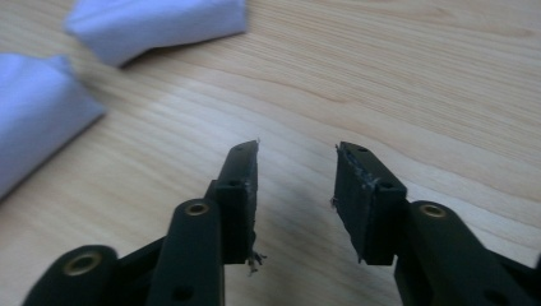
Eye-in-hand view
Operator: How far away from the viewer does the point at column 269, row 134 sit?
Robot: Looks like 13.9 cm.
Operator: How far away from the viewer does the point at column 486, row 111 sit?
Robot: Looks like 14.3 cm.
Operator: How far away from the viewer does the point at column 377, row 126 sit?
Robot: Looks like 14.0 cm.
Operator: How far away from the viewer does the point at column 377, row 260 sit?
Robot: Looks like 7.7 cm.
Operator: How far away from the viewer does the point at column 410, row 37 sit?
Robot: Looks like 16.8 cm.
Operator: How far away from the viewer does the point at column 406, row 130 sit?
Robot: Looks like 13.8 cm.
